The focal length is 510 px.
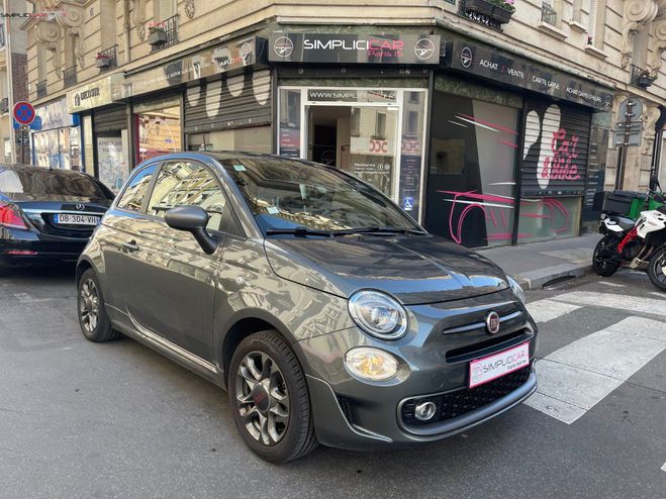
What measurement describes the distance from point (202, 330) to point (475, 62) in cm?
754

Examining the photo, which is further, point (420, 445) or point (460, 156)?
point (460, 156)

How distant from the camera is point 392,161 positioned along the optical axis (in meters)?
9.05

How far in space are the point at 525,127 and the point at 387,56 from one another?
4.09 meters

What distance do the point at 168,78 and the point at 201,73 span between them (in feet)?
4.93

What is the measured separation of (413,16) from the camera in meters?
8.48

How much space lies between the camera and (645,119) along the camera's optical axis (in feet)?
52.3

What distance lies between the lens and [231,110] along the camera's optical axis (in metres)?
10.1

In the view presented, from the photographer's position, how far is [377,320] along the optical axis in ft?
7.58

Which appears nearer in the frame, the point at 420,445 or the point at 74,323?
the point at 420,445

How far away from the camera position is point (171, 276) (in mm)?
3240

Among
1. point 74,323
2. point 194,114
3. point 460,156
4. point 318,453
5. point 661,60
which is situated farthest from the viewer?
point 661,60

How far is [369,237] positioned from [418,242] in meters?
0.32

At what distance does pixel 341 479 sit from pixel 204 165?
213 centimetres

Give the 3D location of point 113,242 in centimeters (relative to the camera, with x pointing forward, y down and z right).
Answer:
(398, -5, -171)

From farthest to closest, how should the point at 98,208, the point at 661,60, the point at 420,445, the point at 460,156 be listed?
the point at 661,60, the point at 460,156, the point at 98,208, the point at 420,445

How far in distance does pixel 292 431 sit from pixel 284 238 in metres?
1.02

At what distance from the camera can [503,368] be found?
8.52 feet

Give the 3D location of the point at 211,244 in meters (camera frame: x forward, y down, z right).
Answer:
(2.97, -0.03, -0.71)

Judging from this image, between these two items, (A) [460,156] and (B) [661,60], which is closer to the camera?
(A) [460,156]

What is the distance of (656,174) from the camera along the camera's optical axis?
16891mm

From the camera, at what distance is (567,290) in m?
7.43

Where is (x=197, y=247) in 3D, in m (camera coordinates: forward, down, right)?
(3.11, -0.01, -0.82)
